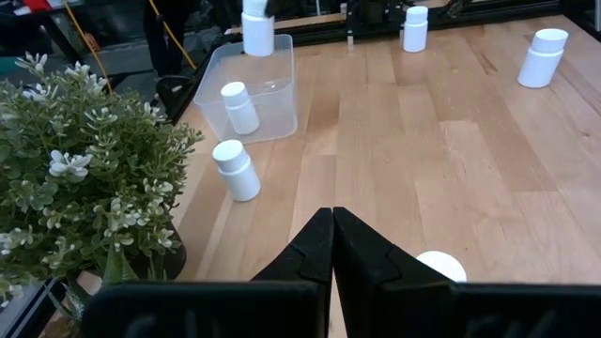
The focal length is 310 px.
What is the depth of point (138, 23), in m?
2.78
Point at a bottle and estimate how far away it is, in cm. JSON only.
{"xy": [230, 155], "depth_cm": 33.9}
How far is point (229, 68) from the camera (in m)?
0.56
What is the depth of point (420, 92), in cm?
47.8
